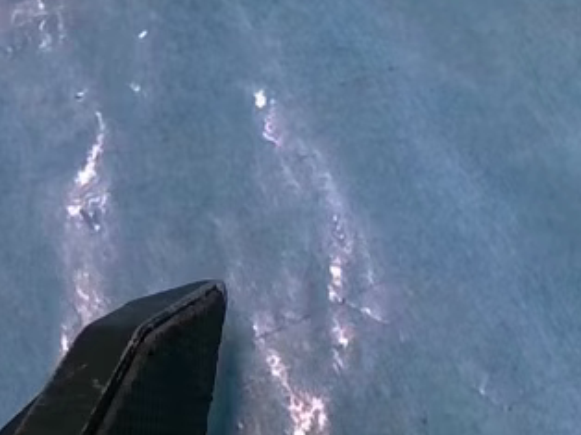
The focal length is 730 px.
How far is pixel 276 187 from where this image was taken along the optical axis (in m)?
0.132

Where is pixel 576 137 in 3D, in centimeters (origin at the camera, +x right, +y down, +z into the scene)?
(5.6, -1.6, 13.7)

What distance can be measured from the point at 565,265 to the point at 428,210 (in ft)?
0.086

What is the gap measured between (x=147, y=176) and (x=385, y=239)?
43 millimetres

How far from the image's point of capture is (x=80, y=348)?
7.8 cm

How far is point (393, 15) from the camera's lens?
152 mm

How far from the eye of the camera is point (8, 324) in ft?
0.394

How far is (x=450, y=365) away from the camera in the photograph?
116mm

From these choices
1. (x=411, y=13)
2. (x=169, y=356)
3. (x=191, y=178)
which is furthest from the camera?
(x=411, y=13)

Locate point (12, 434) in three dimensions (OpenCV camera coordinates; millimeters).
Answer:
(-25, 19, 68)

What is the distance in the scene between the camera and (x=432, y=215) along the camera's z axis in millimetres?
129

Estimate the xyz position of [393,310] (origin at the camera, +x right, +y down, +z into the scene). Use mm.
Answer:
(17, 15, 120)

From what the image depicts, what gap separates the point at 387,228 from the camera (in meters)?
0.128

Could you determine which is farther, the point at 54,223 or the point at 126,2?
the point at 126,2

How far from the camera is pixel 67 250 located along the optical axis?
0.126m

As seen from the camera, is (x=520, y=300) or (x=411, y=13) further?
(x=411, y=13)

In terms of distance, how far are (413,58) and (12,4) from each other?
0.261 feet

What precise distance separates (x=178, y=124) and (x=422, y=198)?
47 millimetres

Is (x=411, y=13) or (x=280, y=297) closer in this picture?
(x=280, y=297)

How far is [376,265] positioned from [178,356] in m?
0.048

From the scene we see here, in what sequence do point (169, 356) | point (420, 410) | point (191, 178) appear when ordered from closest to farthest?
point (169, 356) < point (420, 410) < point (191, 178)

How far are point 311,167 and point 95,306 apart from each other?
0.143 feet

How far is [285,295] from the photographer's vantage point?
122mm
